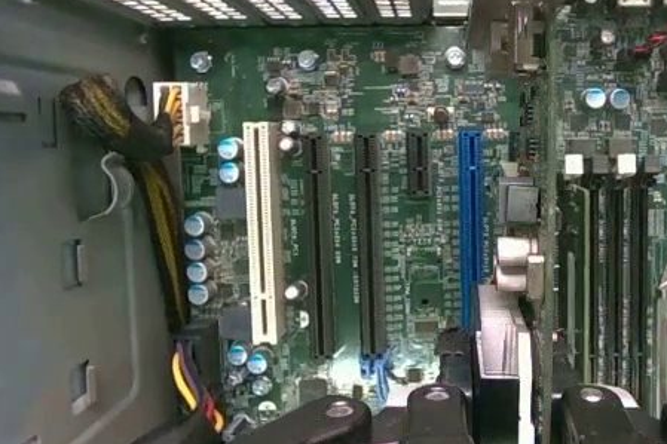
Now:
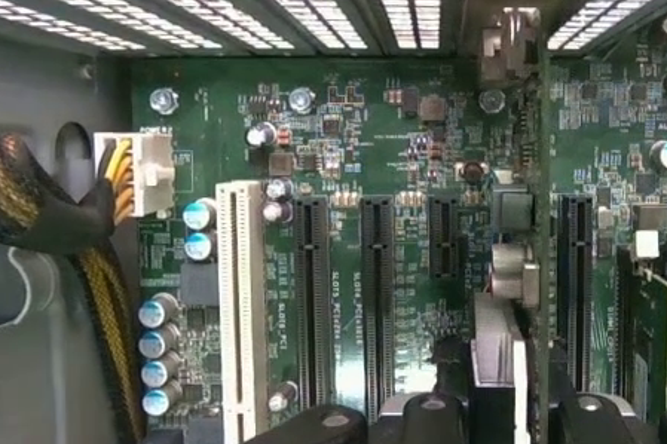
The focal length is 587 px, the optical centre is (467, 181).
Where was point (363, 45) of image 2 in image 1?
[354, 15]
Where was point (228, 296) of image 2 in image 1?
[253, 209]
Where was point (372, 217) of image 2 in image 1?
[362, 147]
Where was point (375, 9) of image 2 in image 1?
out of view
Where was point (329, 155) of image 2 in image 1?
[329, 102]
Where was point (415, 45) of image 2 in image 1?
[393, 15]
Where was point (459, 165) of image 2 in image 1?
[430, 109]
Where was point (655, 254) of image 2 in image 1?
[580, 172]
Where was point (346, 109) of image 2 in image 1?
[342, 66]
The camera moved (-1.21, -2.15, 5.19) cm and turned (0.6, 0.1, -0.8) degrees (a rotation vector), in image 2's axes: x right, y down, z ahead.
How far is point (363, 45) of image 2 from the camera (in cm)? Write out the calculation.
Match in image 1: (354, 15)
Lens distortion: small
With the camera's turn undone = (354, 15) rotated by (-0.6, -0.1, 0.8) degrees = (356, 20)
Disparity in y = 20 - 45 = -25 px
Pixels from centre = 20 - 181 = -161 px
Depth = (focal length * move down - pixels from centre * move ahead) / disparity = (587 * (-2.15) - (-161) * 5.19) / (-25) = (-1262.05 - (-835.59)) / (-25) = -426.46 / (-25) = 17.1 cm
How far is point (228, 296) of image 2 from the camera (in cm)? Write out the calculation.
Match in image 1: (253, 209)
Lens distortion: small
With the camera's turn undone = (253, 209) rotated by (-0.6, -0.1, 0.8) degrees = (251, 212)
Disparity in y = 212 - 296 = -84 px
Pixels from centre = 212 - 181 = 31 px
Depth = (focal length * move down - pixels from centre * move ahead) / disparity = (587 * (-2.15) - 31 * 5.19) / (-84) = (-1262.05 - 160.89) / (-84) = -1422.94 / (-84) = 16.9 cm
